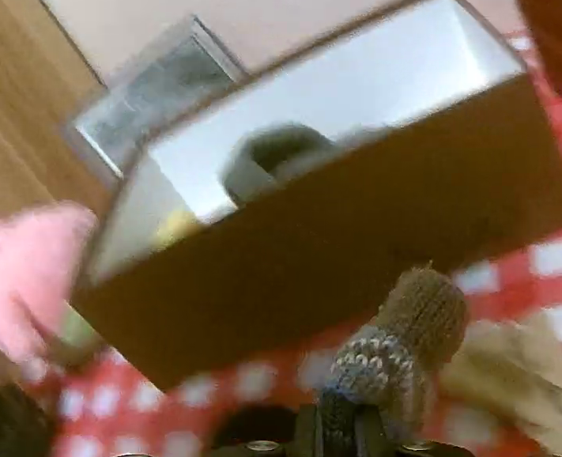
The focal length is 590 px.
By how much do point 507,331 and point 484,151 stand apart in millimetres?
106

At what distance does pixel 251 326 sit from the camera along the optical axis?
0.414 m

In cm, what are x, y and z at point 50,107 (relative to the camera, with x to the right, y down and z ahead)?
(-31.1, -16.5, 74.5)

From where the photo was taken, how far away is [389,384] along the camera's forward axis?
0.115m

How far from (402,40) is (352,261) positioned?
0.260 meters

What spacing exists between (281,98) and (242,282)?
244 mm

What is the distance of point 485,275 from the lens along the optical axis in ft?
1.212

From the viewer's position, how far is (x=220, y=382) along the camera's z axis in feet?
1.433

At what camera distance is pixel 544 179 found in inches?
13.23

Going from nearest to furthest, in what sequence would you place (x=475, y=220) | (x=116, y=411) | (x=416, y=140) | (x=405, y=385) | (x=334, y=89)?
(x=405, y=385)
(x=416, y=140)
(x=475, y=220)
(x=116, y=411)
(x=334, y=89)

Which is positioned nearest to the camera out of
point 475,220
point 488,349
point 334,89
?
point 488,349

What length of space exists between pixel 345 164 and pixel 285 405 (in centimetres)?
16.5

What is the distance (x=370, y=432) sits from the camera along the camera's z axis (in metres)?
0.105

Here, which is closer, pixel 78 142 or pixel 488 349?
pixel 488 349

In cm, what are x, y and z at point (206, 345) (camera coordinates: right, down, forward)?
(-5.5, 8.5, 42.6)

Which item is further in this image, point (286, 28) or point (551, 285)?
point (286, 28)

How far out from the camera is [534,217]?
35.3 centimetres

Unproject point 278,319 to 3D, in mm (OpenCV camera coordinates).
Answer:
(-2, 63, 408)

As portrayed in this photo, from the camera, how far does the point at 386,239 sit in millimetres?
366

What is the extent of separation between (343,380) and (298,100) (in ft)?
1.565

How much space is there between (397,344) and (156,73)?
63.1 centimetres

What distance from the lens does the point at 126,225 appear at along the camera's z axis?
20.23 inches

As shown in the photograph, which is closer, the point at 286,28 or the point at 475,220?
the point at 475,220
